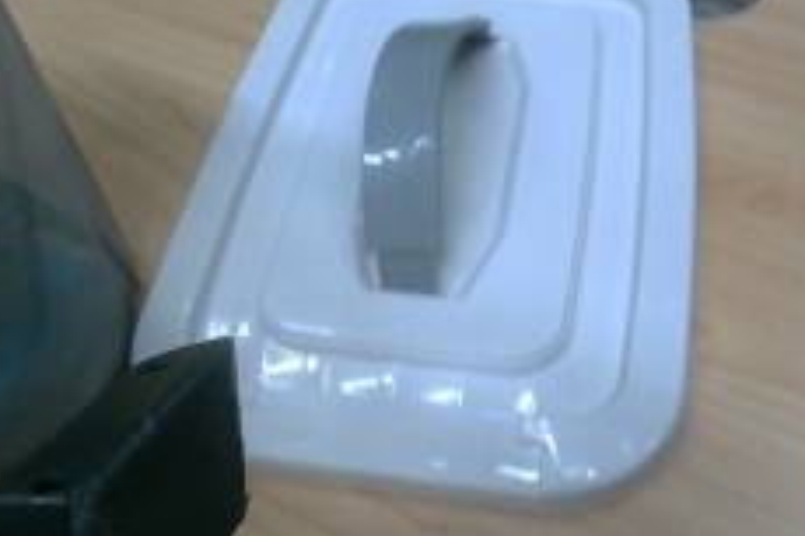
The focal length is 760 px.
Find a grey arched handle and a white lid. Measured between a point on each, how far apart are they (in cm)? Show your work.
Grey arched handle: pixel (404, 113), depth ≈ 22.7 cm
White lid: pixel (491, 394), depth ≈ 22.1 cm
Gap in the image plane ≈ 8.7 cm
Depth gap = 22.7 − 22.1 = 0.6 cm
Distance = √(gap in the image plane² + depth gap²) = √(8.7² + 0.6²) = 8.7 cm
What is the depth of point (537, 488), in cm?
20.8
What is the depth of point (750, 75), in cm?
29.5
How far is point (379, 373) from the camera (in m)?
0.23
